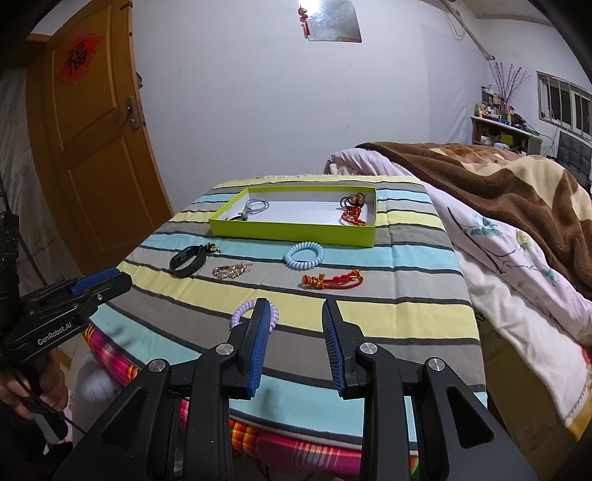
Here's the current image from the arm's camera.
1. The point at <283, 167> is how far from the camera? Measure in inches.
58.0 in
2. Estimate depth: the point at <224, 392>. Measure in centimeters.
6.3 cm
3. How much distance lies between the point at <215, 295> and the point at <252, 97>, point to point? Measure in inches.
53.0 in
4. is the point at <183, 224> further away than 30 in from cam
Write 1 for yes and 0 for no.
0
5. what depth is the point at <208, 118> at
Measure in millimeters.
1178 mm
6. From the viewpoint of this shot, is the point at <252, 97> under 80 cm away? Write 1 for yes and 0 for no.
0
